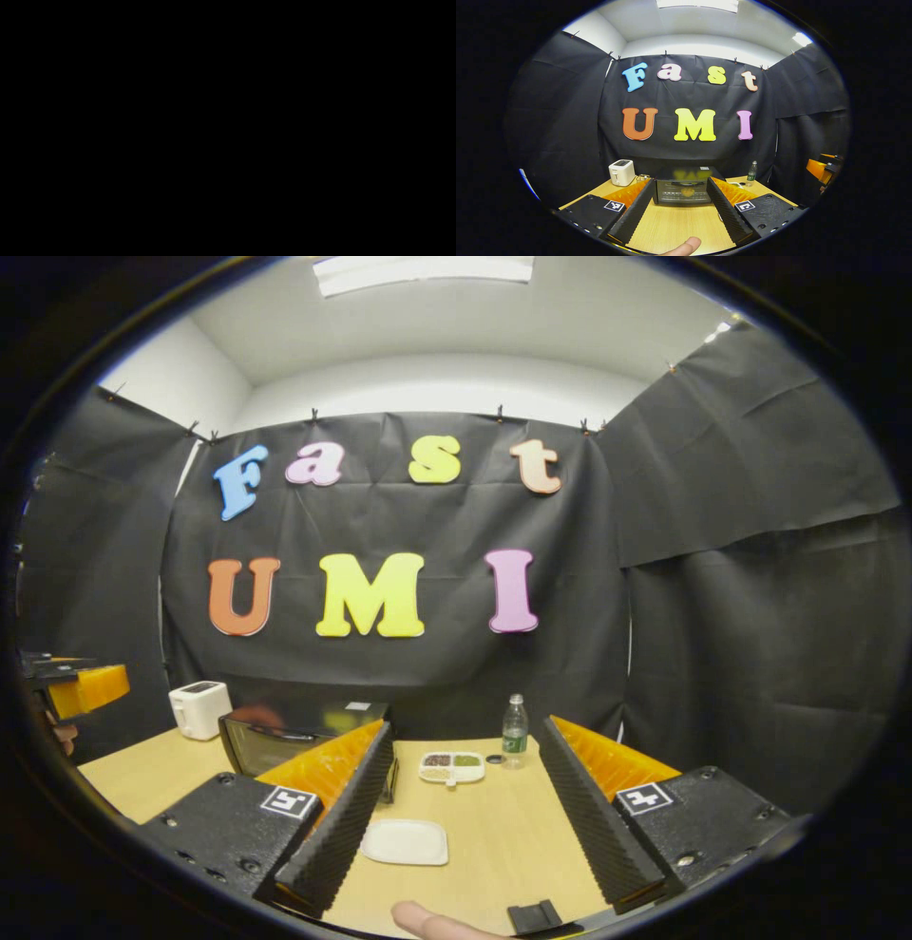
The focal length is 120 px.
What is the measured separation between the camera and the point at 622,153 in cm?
81.3

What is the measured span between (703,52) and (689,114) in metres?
0.84

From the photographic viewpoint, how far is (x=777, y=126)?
0.81 metres

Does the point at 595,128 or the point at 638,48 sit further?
the point at 638,48

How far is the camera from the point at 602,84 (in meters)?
0.75

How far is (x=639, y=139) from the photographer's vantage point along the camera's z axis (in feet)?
2.75

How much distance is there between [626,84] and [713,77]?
798 millimetres

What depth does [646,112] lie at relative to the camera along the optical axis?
0.86 m

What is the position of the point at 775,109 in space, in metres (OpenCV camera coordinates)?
(0.914, -0.229, 0.820)

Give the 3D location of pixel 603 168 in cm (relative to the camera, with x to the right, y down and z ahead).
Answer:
(-71.0, 39.5, 79.1)

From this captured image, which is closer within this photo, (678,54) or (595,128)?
(595,128)

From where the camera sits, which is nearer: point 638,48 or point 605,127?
point 605,127

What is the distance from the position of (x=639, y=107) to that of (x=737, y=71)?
103.0cm

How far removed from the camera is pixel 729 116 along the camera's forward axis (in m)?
0.87

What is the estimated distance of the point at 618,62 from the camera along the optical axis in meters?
0.84

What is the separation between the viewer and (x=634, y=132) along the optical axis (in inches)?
33.02

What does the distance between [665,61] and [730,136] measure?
98.2cm

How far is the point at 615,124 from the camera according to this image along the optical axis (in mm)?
829

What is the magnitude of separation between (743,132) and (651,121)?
0.75 metres

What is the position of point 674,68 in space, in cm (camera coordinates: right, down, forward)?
(-6.9, -64.3, 90.0)

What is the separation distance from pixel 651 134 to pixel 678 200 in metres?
0.57
